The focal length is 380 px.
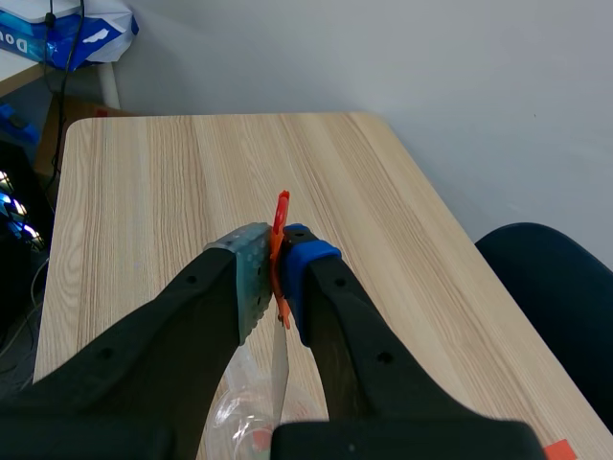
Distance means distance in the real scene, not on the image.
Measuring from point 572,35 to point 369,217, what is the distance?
1.494 ft

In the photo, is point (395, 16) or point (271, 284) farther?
point (395, 16)

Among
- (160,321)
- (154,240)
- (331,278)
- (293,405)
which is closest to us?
(160,321)

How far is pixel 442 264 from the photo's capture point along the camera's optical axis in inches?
21.88

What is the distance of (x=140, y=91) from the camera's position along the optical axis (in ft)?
3.021

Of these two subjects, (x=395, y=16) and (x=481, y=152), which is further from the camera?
(x=481, y=152)

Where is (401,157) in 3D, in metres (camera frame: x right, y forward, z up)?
(0.170, 0.715, 0.135)

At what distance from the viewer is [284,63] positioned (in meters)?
0.776

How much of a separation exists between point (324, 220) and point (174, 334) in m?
0.502

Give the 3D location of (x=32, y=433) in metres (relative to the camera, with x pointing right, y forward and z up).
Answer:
(-0.034, 0.044, -0.025)

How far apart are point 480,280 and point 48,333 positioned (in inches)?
21.65

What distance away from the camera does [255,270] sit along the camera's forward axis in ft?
0.375

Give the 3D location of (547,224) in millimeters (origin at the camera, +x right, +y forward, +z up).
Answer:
(538, 850, 8)

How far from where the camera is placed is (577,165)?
747 mm

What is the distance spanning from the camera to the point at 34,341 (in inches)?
41.34

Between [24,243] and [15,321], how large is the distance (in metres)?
0.230

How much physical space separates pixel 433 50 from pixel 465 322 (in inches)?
19.39

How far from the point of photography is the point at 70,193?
52.0 centimetres

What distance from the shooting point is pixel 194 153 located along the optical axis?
62.0cm

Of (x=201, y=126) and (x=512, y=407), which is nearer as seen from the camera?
(x=512, y=407)

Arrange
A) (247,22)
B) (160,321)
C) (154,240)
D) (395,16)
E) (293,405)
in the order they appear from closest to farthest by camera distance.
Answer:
(160,321) → (293,405) → (154,240) → (395,16) → (247,22)

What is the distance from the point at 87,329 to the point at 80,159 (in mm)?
290

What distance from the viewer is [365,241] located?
1.832 feet
